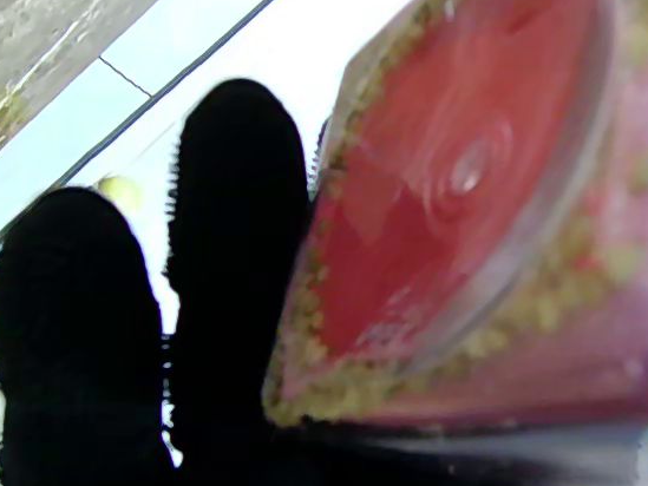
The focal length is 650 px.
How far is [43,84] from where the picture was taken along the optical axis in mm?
508

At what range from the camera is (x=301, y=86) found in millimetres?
775

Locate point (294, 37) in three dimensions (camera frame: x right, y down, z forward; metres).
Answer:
(-0.031, -0.244, 0.795)

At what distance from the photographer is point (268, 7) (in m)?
0.800

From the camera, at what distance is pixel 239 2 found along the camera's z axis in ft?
2.587

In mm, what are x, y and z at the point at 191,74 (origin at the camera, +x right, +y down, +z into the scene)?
(-138, -181, 740)

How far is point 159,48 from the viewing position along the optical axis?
0.743m

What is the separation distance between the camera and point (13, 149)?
658 millimetres

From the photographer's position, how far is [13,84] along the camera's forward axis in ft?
1.541

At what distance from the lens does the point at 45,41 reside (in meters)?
0.467

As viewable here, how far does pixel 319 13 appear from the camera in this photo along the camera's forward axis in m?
0.815

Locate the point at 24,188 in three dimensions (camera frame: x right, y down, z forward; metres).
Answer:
(-0.274, -0.049, 0.650)
